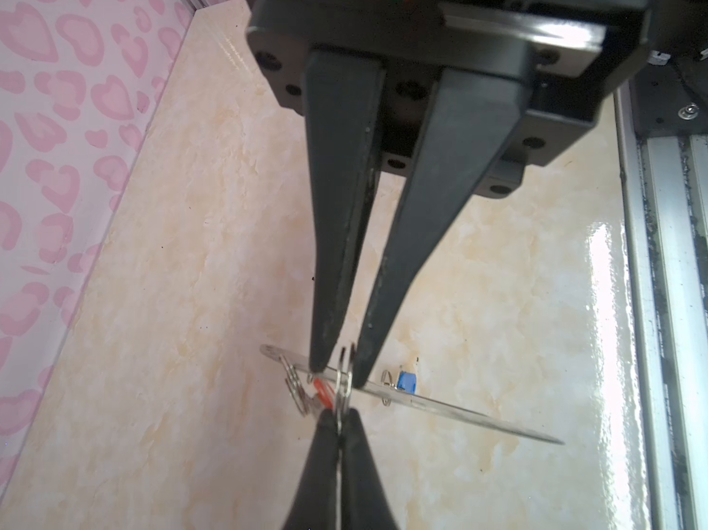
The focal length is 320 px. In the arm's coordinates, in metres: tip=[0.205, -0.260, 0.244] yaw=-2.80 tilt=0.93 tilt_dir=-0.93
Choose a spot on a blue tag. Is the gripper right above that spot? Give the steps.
Blue tag: at (407, 382)
Spot straight below the gripper: (426, 401)
Offset right in the image ≈ -0.016 m
Offset up in the image ≈ 0.015 m
Image right, in the arm's axes = (cos(yaw), sin(yaw)) = (cos(-2.80), sin(-2.80)) = (-0.942, -0.335)
Image up, in the arm's axes = (-sin(yaw), cos(yaw)) = (0.335, -0.942)
Move = offset right · image right + offset up · image up = -0.016 · (-0.942, -0.335) + 0.015 · (0.335, -0.942) = (0.020, -0.009) m
Goal = tip + move = (0.205, -0.260) + (0.020, -0.009) = (0.225, -0.269) m
Distance to move = √(0.020² + (-0.009)²) = 0.022 m
Lined up (within 0.02 m)? 0.022 ≥ 0.02, so no
